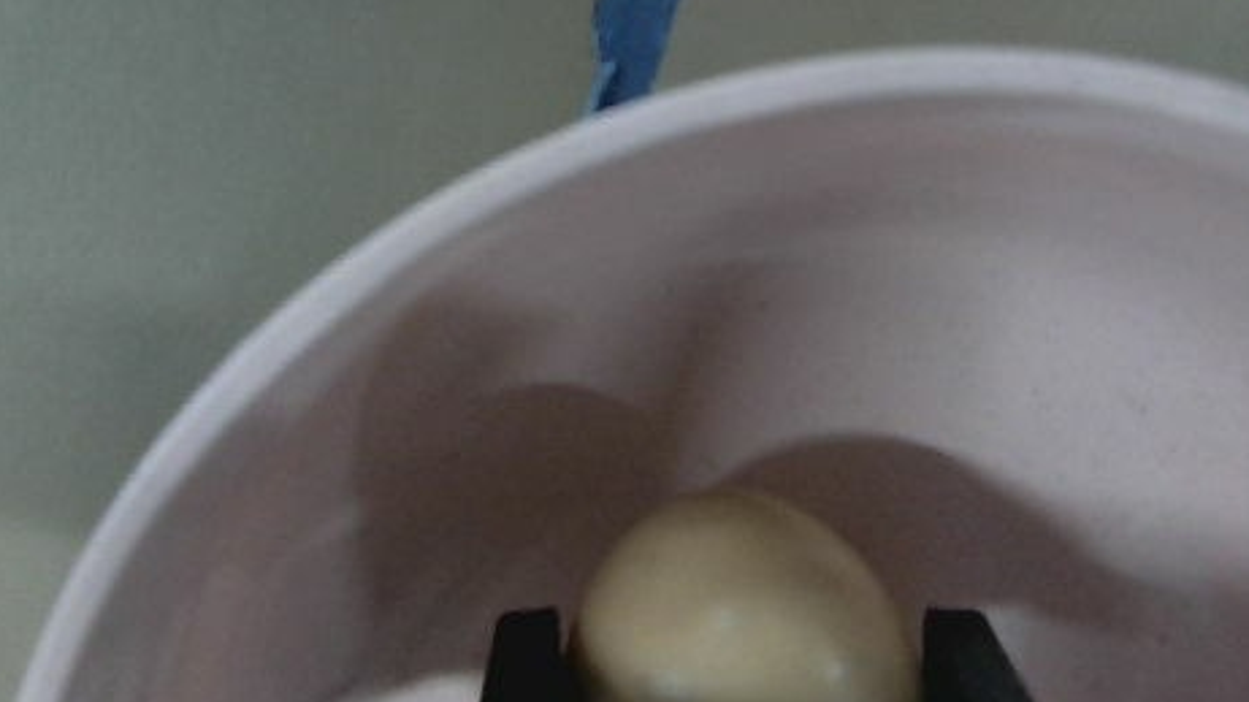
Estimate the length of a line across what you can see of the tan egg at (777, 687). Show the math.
Physical size ≈ 3.6 cm
Edge pixels: (584, 691), (917, 685)
Size in pixels = sqrt((917 - 584)^2 + (691 - 685)^2) = 333 px
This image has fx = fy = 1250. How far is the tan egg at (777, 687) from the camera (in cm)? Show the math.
Distance from the camera = focal length * physical size / size in pixels = 1250 * 3.6 / 333 = 13.5 cm
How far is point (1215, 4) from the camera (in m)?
0.158
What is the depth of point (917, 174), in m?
0.139
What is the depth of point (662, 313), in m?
0.148
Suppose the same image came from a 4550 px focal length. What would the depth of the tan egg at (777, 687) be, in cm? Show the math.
Distance from the camera = focal length * physical size / size in pixels = 4550 * 3.6 / 333 = 49.2 cm
